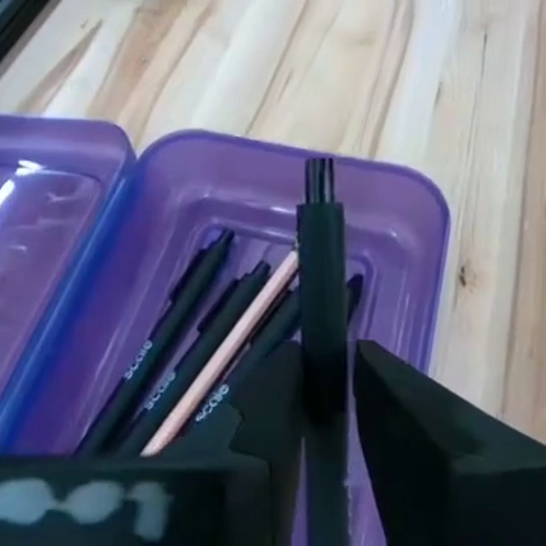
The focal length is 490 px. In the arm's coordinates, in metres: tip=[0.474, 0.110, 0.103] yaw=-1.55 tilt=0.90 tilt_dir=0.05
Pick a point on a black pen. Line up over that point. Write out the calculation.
Black pen: pixel (322, 260)
Where the gripper would land: (332, 363)
Gap right in the picture ≈ -0.002 m
Gap up in the picture ≈ 0.012 m
Picture right, in the arm's axes = (cos(yaw), sin(yaw)) = (cos(-1.55), sin(-1.55)) = (0.021, -1.000)
Picture up, in the arm's axes = (-sin(yaw), cos(yaw)) = (1.000, 0.021)
Move = gap right × picture right + gap up × picture up = -0.002 × (0.021, -1.000) + 0.012 × (1.000, 0.021) = (0.012, 0.002) m
New position = tip + move = (0.474, 0.110) + (0.012, 0.002) = (0.486, 0.112) m
Distance to move = √(0.012² + 0.002²) = 0.012 m
Lined up before moving (within 0.02 m)? 0.012 < 0.02, so yes
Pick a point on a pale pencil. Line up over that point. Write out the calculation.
Pale pencil: pixel (237, 335)
Where the gripper would land: (332, 363)
Gap right in the picture ≈ -0.034 m
Gap up in the picture ≈ 0.046 m
Picture right, in the arm's axes = (cos(yaw), sin(yaw)) = (cos(-1.55), sin(-1.55)) = (0.021, -1.000)
Picture up, in the arm's axes = (-sin(yaw), cos(yaw)) = (1.000, 0.021)
Move = gap right × picture right + gap up × picture up = -0.034 × (0.021, -1.000) + 0.046 × (1.000, 0.021) = (0.045, 0.035) m
New position = tip + move = (0.474, 0.110) + (0.045, 0.035) = (0.519, 0.145) m
Distance to move = √(0.045² + 0.035²) = 0.057 m
Lined up before moving (within 0.02 m)? 0.057 ≥ 0.02, so no
